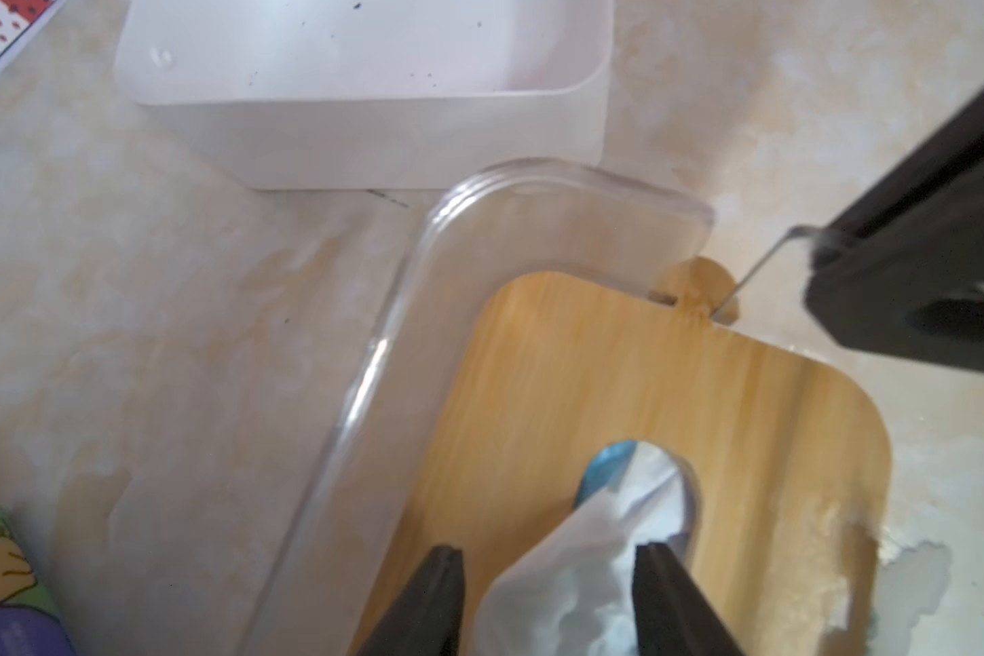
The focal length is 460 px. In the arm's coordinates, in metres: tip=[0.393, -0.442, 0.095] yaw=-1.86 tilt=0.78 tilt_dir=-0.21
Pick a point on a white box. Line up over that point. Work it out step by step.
White box: pixel (349, 48)
Going straight down, the gripper lands at: (547, 563)
Error right in the picture: about -0.104 m
Error up in the picture: about 0.209 m
Picture right, in the arm's axes = (cos(yaw), sin(yaw)) = (cos(-1.86), sin(-1.86)) = (-0.285, -0.958)
Picture up, in the arm's axes = (-sin(yaw), cos(yaw)) = (0.958, -0.285)
Move = error right * picture right + error up * picture up = -0.104 * (-0.285, -0.958) + 0.209 * (0.958, -0.285) = (0.230, 0.040) m
New position = tip + move = (0.393, -0.442) + (0.230, 0.040) = (0.623, -0.402) m
Distance to move = sqrt(0.230^2 + 0.040^2) = 0.233 m
Already lined up (within 0.02 m)? 0.233 >= 0.02, so no
